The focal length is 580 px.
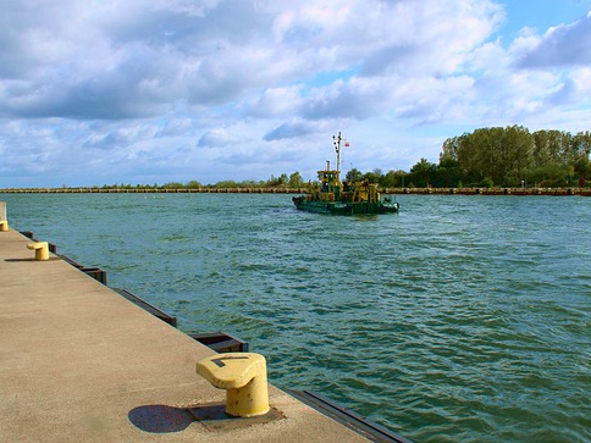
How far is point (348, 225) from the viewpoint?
43.3 metres

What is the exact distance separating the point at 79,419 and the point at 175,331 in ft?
8.43

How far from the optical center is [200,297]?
14.6 m

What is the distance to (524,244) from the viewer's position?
2806cm

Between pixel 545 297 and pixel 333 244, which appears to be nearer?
pixel 545 297

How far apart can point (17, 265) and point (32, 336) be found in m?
6.18

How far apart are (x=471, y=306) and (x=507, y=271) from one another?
655cm

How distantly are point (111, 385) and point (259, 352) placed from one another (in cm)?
493

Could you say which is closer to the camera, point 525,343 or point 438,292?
point 525,343

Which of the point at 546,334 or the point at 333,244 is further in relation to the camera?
the point at 333,244

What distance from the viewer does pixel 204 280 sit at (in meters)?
17.4

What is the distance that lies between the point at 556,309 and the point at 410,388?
6.65 metres

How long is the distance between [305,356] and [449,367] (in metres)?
2.26

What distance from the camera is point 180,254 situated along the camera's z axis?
24.3m

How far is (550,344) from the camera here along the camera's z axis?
33.4ft

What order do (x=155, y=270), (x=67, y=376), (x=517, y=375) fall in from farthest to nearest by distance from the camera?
(x=155, y=270), (x=517, y=375), (x=67, y=376)

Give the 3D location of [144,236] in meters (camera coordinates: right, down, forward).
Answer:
(-8.86, 0.86, 34.17)

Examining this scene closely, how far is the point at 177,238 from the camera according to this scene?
32.2m

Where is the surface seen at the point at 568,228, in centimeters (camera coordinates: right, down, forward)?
(1809, 49, 3832)

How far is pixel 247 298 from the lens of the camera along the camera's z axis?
562 inches

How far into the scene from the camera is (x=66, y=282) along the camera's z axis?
990 centimetres

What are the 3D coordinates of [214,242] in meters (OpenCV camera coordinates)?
(-4.19, 1.08, 30.02)

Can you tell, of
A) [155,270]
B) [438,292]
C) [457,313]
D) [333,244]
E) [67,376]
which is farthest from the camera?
[333,244]
